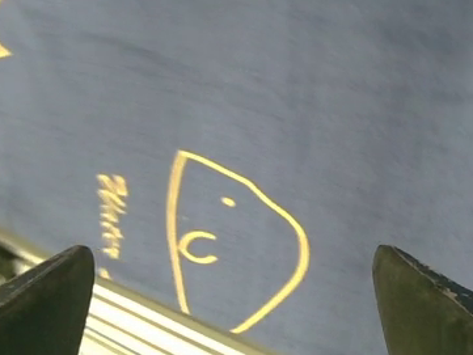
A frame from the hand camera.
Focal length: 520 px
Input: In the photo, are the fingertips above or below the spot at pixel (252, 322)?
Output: The fingertips appear above the spot at pixel (252, 322) in the photo.
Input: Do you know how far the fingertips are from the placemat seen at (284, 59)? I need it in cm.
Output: 17.8 cm, roughly.
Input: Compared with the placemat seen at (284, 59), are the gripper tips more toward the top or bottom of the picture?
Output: The gripper tips are nearer the bottom of the picture than the placemat seen at (284, 59).
